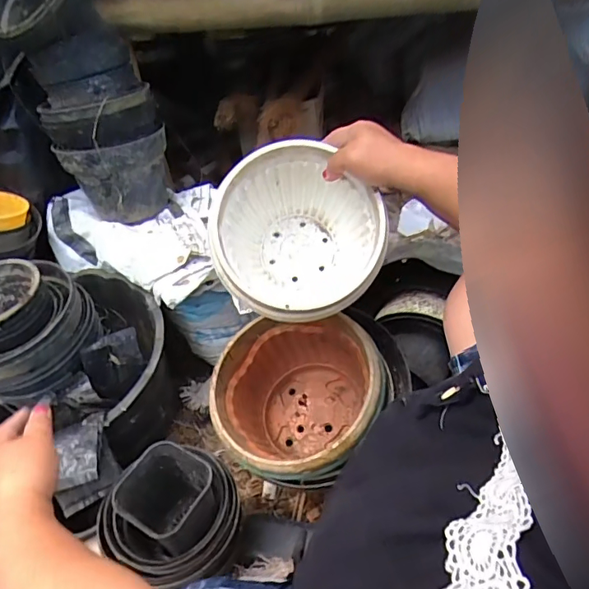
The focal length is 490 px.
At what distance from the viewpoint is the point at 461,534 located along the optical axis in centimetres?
20.3

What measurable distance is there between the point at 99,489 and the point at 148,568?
0.159m

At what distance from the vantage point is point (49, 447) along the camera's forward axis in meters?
0.439

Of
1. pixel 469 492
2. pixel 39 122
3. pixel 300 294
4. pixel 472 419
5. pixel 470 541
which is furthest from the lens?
pixel 39 122

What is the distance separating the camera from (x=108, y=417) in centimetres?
69.0

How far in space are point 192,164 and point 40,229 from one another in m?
0.618

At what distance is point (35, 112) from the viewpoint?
29.40 inches

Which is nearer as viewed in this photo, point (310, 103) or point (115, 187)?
point (115, 187)

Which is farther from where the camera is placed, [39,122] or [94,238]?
[94,238]

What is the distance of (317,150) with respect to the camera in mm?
578

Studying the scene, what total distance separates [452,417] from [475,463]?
0.232 ft

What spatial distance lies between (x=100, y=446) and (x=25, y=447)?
0.857ft

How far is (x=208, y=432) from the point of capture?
911mm

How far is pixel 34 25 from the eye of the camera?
0.617m

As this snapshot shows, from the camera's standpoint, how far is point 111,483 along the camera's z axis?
69.0cm

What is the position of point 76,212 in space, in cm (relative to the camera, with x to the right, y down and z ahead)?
(-39.3, -14.7, 87.7)

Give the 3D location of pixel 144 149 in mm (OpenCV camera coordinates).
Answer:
(-244, -236, 790)

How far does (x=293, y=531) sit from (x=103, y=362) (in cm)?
36.5

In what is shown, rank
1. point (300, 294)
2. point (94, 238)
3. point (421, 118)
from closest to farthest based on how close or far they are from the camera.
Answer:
point (300, 294), point (94, 238), point (421, 118)

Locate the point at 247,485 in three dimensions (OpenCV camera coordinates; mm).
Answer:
(-81, 329, 837)

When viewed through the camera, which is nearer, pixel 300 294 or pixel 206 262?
pixel 300 294

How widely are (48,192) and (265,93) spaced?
0.540 meters

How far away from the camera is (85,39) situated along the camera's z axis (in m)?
0.695
